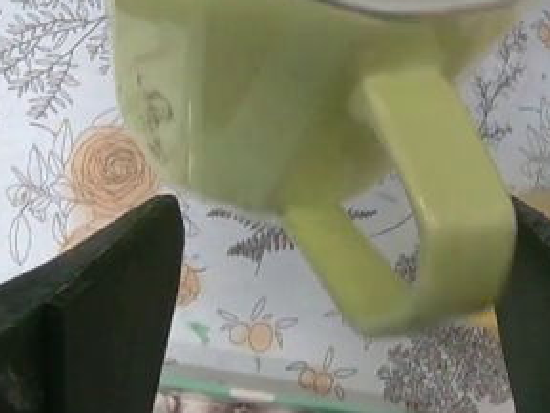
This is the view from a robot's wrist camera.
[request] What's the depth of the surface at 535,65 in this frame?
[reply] 36.7 cm
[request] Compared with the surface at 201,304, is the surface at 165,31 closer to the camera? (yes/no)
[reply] Yes
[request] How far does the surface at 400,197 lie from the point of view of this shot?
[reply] 35.7 cm
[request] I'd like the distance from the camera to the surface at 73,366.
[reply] 9.6 cm
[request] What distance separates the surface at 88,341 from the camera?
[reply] 10.1 cm
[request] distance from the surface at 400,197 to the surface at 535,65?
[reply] 9.9 cm
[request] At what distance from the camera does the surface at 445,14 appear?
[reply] 10.2 cm
